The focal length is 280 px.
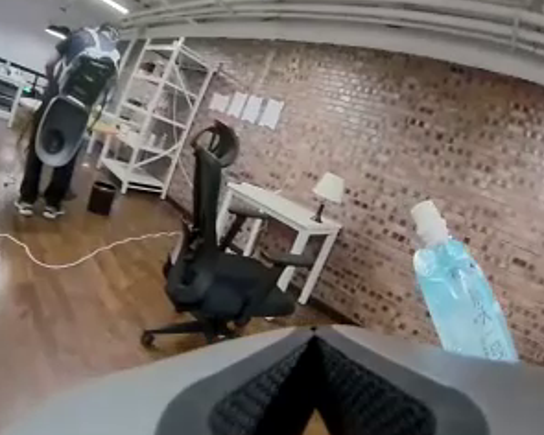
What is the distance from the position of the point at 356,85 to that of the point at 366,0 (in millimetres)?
704

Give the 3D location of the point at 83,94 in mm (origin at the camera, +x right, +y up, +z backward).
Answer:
(-1226, 748, -1525)

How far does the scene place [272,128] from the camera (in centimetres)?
258.4

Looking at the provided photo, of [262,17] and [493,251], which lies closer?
[493,251]

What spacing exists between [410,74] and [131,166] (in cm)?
294.1

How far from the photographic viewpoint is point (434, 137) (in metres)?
1.758

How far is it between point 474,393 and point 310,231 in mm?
1684

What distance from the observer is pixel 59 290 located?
1.267 m

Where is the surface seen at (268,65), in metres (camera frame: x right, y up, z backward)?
(-0.067, 1.607, -2.679)

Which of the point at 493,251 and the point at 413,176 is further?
the point at 413,176

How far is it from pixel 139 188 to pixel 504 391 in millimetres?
3588

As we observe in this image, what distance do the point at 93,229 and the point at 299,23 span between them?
8.870ft

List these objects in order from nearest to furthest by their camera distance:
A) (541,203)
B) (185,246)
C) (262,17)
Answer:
(185,246)
(541,203)
(262,17)

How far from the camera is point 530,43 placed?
45.53 inches

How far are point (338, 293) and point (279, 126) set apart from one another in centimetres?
160.2

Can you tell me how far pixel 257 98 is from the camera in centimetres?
271.9

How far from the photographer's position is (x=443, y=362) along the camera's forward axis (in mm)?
74

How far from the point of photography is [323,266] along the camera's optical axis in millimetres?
2197

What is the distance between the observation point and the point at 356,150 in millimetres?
2097

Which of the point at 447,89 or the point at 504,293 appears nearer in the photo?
the point at 504,293

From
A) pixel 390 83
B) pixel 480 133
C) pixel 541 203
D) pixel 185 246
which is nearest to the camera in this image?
pixel 185 246

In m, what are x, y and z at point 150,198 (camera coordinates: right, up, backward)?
(-1.449, 0.211, -3.206)

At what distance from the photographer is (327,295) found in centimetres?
216.4
